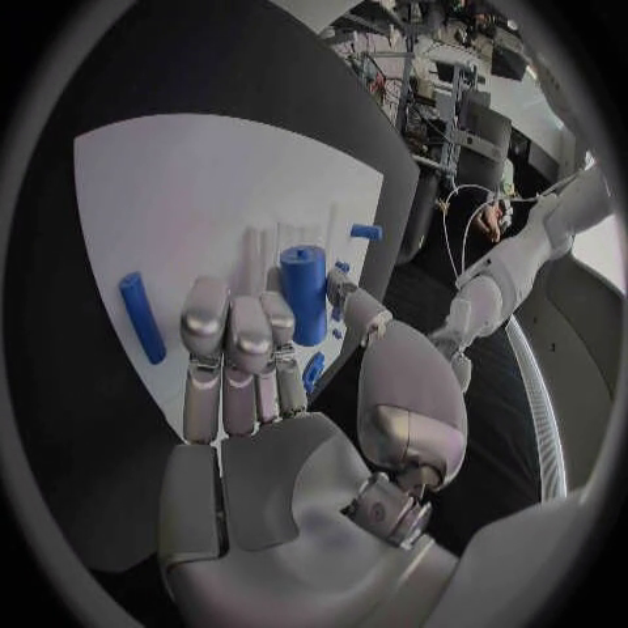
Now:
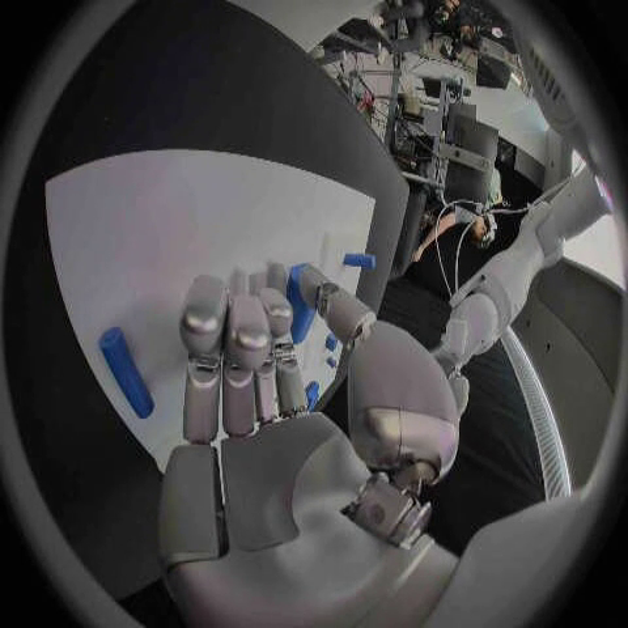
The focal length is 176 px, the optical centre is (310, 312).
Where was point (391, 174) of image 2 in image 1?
[402, 155]
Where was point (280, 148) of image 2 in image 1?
[293, 119]
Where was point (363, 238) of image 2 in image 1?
[371, 210]
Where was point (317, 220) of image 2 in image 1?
[326, 190]
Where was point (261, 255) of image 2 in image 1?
[271, 217]
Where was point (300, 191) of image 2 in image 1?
[311, 160]
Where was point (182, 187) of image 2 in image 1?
[203, 148]
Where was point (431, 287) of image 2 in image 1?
[439, 276]
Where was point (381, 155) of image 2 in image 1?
[392, 135]
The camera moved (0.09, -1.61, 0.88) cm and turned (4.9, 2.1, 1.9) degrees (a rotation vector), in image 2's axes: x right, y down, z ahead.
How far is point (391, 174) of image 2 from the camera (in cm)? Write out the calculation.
Same point in image 1: (402, 155)
Lens distortion: too large to triangulate
Depth ~ 34.2 cm
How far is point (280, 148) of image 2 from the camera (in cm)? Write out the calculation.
Same point in image 1: (293, 119)
Lens distortion: too large to triangulate
Depth ~ 12.1 cm
